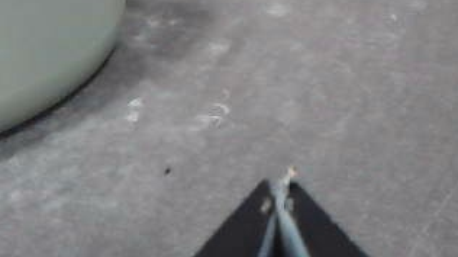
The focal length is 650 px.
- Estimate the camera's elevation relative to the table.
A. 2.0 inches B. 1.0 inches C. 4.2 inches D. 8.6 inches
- D
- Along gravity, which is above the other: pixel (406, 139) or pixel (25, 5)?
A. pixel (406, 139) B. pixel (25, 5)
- B
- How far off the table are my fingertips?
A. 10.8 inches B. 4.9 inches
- B
